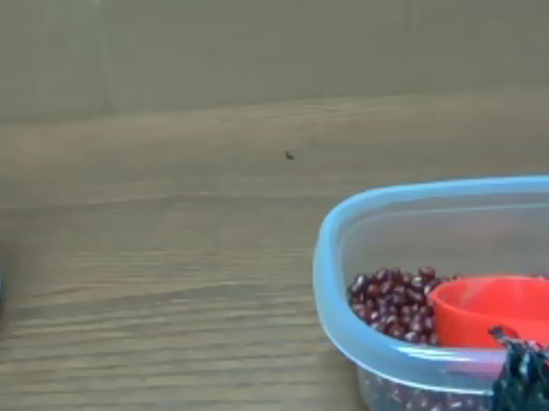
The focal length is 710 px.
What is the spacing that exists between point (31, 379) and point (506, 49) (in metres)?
0.45

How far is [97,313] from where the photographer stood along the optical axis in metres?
0.40

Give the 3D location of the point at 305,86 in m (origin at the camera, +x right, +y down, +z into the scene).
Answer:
(0.025, -0.103, 0.619)

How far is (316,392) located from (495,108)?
1.073 feet

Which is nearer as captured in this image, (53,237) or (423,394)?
(423,394)

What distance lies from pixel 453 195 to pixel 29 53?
0.42m

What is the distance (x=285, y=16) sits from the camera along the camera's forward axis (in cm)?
58.9

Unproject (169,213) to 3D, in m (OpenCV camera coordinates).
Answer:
(-0.073, 0.005, 0.485)

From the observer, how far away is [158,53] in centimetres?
60.6

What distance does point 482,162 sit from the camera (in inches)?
20.22

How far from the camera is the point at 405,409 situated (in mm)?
286

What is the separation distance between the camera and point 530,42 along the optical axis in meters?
0.60

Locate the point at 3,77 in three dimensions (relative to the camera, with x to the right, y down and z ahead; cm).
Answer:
(-24.9, -11.6, 61.7)

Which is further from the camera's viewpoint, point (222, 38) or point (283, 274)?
point (222, 38)

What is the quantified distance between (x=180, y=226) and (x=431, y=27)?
275mm

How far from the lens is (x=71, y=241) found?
1.515ft

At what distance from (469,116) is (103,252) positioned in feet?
1.00

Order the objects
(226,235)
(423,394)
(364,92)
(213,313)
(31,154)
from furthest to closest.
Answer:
(364,92) > (31,154) > (226,235) > (213,313) > (423,394)

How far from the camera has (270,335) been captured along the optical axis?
37.8 centimetres

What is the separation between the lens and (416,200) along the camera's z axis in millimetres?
349

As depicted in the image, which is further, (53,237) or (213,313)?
(53,237)

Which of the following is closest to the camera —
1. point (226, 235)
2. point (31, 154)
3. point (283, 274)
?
point (283, 274)

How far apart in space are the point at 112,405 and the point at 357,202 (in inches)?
5.94
